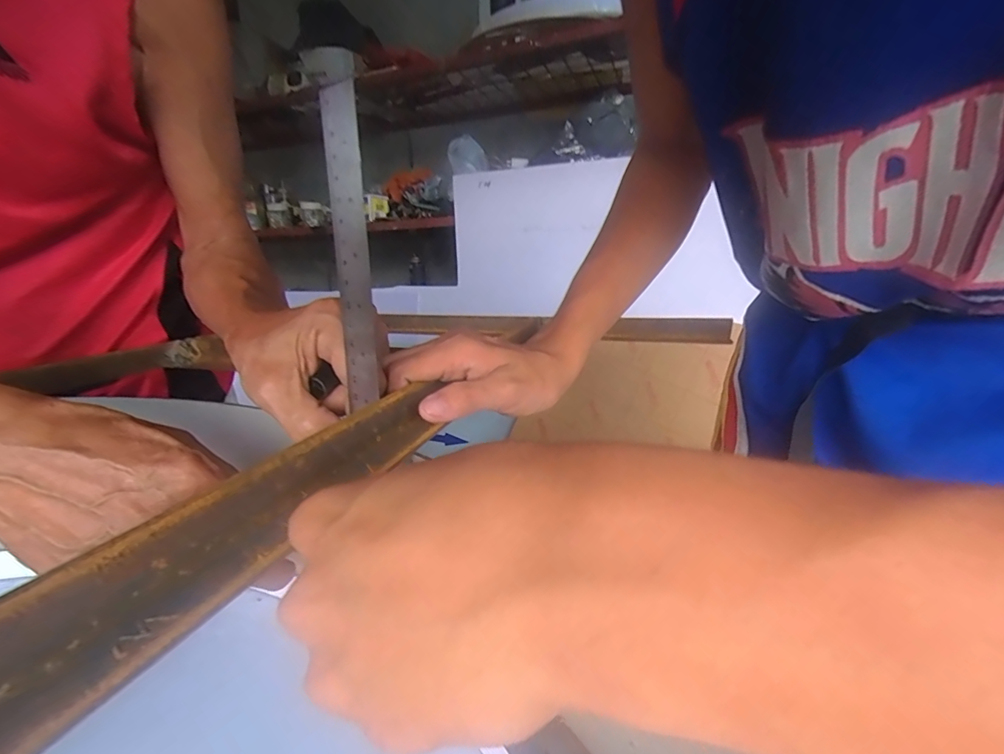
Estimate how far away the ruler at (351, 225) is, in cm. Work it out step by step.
Edges: (336, 81), (368, 404)
Physical size ≈ 16.2 cm
Apparent size = √((368 - 336)² + (404 - 81)²) = 325 px
Focal length ≈ 450 px
Distance = focal length × physical size / apparent size = 450 × 16.2 / 325 = 22.4 cm
